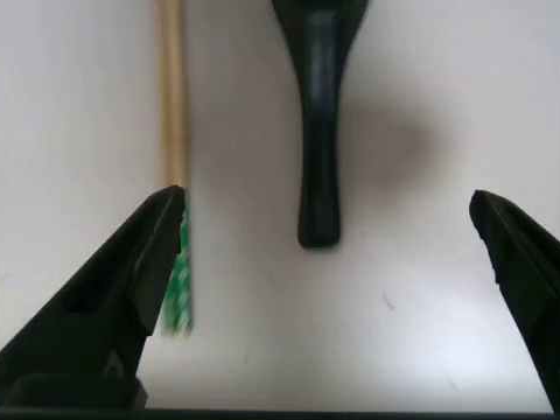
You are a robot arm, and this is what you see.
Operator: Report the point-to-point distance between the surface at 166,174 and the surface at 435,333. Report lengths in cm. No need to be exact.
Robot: 16
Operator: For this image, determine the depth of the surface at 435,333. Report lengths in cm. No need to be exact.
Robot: 19
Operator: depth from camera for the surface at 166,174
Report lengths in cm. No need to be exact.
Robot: 21
